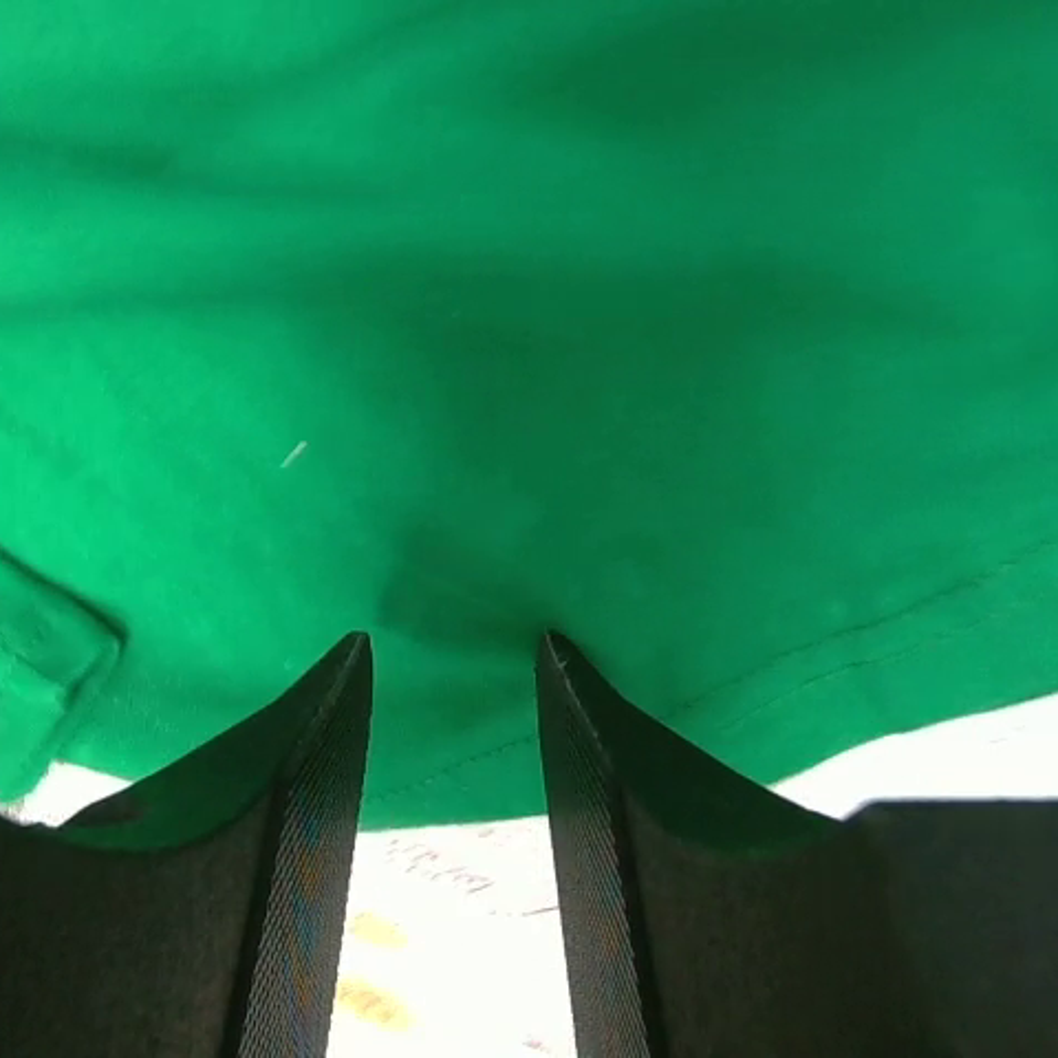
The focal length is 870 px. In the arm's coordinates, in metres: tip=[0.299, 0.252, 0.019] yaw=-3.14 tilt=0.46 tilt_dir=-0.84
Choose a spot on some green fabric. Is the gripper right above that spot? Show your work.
Green fabric: at (713, 340)
Where the gripper would land: (465, 628)
Error right in the image ≈ 0.035 m
Error up in the image ≈ 0.056 m
Image right, in the arm's axes = (cos(yaw), sin(yaw)) = (cos(-3.14), sin(-3.14)) = (-1.000, -0.002)
Image up, in the arm's axes = (-sin(yaw), cos(yaw)) = (0.002, -1.000)
Move = error right × image right + error up × image up = 0.035 × (-1.000, -0.002) + 0.056 × (0.002, -1.000) = (-0.035, -0.056) m
Target = tip + move = (0.299, 0.252) + (-0.035, -0.056) = (0.264, 0.196) m
Length of the move = √((-0.035)² + (-0.056)²) = 0.066 m
Lined up (within 0.02 m)? 0.066 ≥ 0.02, so no
